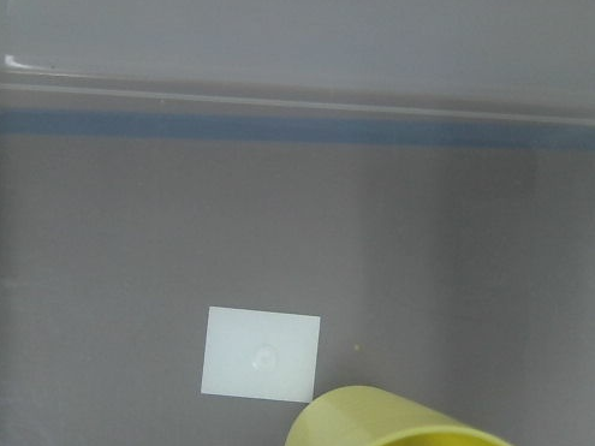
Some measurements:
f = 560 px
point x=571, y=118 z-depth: 23.4cm
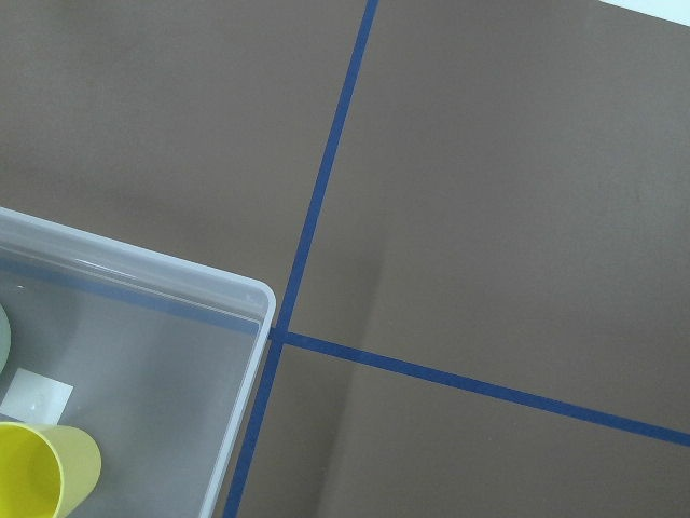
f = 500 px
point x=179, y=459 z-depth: 37.6cm
